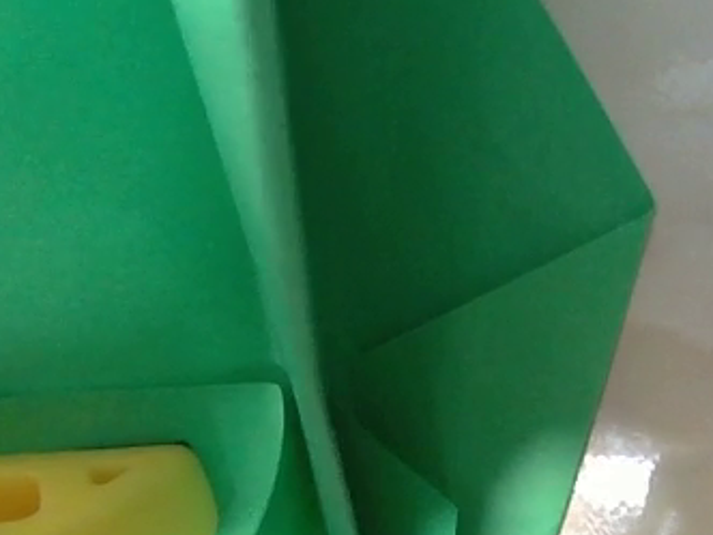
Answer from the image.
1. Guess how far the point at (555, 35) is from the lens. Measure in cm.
approx. 9.0cm
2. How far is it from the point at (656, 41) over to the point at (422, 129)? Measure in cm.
approx. 2.6cm
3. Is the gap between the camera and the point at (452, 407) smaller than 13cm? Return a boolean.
true
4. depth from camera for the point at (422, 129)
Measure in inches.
approx. 3.8in
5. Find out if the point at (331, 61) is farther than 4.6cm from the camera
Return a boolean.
true
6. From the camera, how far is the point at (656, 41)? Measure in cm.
approx. 8.4cm
